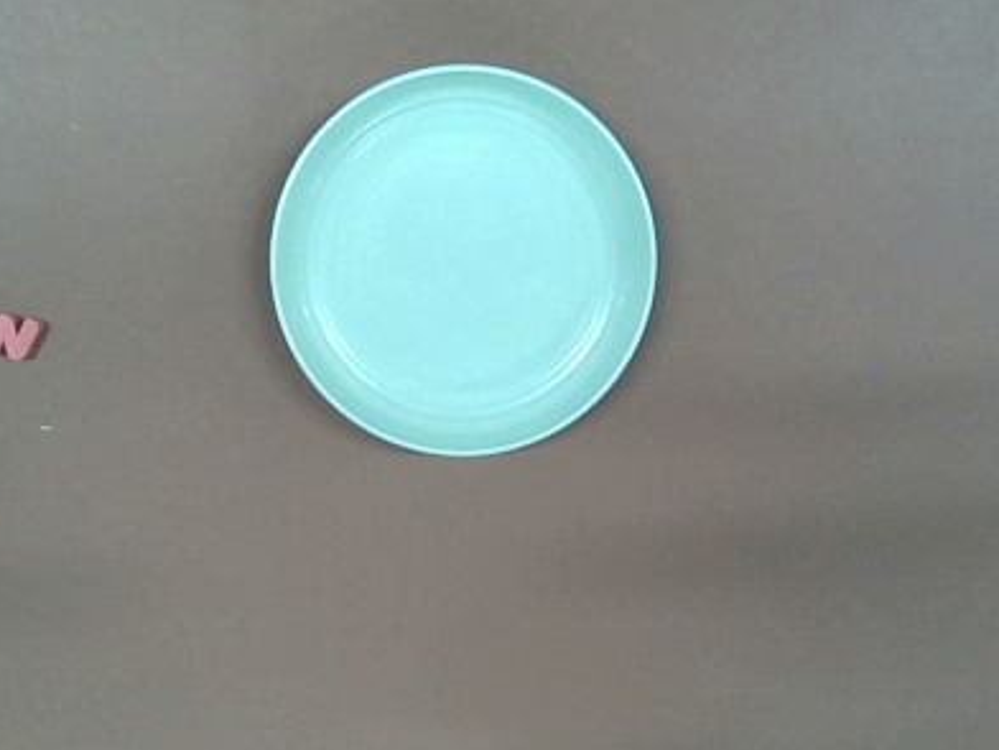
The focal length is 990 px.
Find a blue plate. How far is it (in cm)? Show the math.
Location: (462, 225)
Opposite edges: (463, 67), (463, 455)
Size in pixels = 455 − 67 = 388 px
Physical size ≈ 19.8 cm
Distance from the camera = focal length × physical size ÷ size in pixels = 990 × 19.8 ÷ 388 = 50.5 cm
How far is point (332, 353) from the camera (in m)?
0.530
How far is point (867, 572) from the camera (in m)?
0.583
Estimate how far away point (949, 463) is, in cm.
56.5
